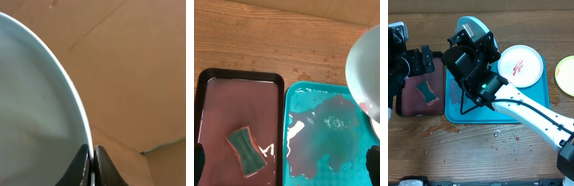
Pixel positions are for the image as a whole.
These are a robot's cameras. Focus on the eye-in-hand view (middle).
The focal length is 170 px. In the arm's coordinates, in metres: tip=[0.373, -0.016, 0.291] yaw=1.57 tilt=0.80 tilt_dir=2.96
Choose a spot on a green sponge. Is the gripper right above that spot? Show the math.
Green sponge: at (245, 151)
Where the gripper would land: (260, 151)
Error right in the picture: about -0.031 m
Error up in the picture: about 0.000 m
Picture right, in the arm's axes = (cos(yaw), sin(yaw)) = (cos(1.57), sin(1.57)) = (0.001, 1.000)
Picture up, in the arm's axes = (-sin(yaw), cos(yaw)) = (-1.000, 0.001)
Move = error right * picture right + error up * picture up = -0.031 * (0.001, 1.000) + 0.000 * (-1.000, 0.001) = (0.000, -0.031) m
Goal = tip + move = (0.373, -0.016) + (0.000, -0.031) = (0.373, -0.047) m
Distance to move = sqrt(0.000^2 + (-0.031)^2) = 0.031 m
Lined up (within 0.02 m)? 0.031 >= 0.02, so no
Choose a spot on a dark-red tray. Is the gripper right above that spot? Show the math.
Dark-red tray: at (239, 103)
Where the gripper would land: (260, 151)
Error right in the picture: about -0.055 m
Error up in the picture: about 0.105 m
Picture right, in the arm's axes = (cos(yaw), sin(yaw)) = (cos(1.57), sin(1.57)) = (0.001, 1.000)
Picture up, in the arm's axes = (-sin(yaw), cos(yaw)) = (-1.000, 0.001)
Move = error right * picture right + error up * picture up = -0.055 * (0.001, 1.000) + 0.105 * (-1.000, 0.001) = (-0.105, -0.055) m
Goal = tip + move = (0.373, -0.016) + (-0.105, -0.055) = (0.268, -0.071) m
Distance to move = sqrt((-0.105)^2 + (-0.055)^2) = 0.119 m
Lined up (within 0.02 m)? 0.119 >= 0.02, so no
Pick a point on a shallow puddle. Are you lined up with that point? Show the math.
Shallow puddle: at (327, 135)
Where the gripper would land: (260, 151)
Error right in the picture: about 0.158 m
Error up in the picture: about 0.038 m
Picture right, in the arm's axes = (cos(yaw), sin(yaw)) = (cos(1.57), sin(1.57)) = (0.001, 1.000)
Picture up, in the arm's axes = (-sin(yaw), cos(yaw)) = (-1.000, 0.001)
Move = error right * picture right + error up * picture up = 0.158 * (0.001, 1.000) + 0.038 * (-1.000, 0.001) = (-0.038, 0.158) m
Goal = tip + move = (0.373, -0.016) + (-0.038, 0.158) = (0.335, 0.142) m
Distance to move = sqrt((-0.038)^2 + 0.158^2) = 0.163 m
Lined up (within 0.02 m)? 0.163 >= 0.02, so no
